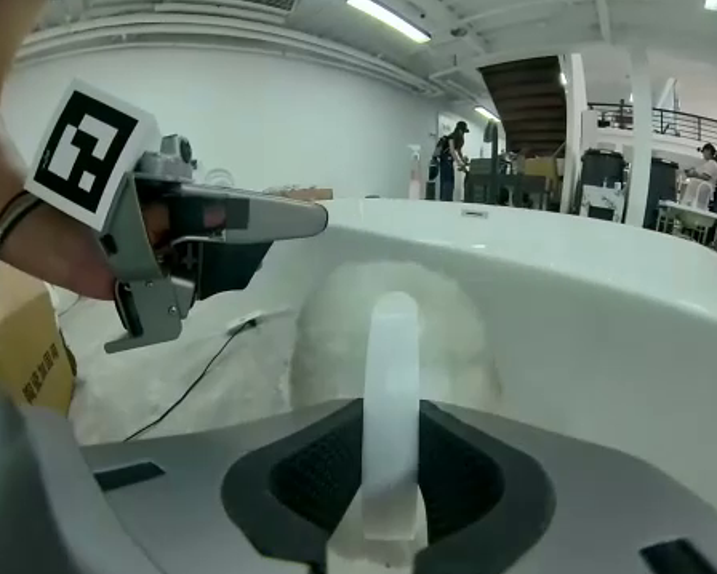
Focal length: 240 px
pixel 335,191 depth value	3.51 m
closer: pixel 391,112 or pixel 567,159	pixel 567,159
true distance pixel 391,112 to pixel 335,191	1.77 m
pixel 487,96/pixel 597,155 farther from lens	pixel 487,96
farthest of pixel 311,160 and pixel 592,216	pixel 311,160
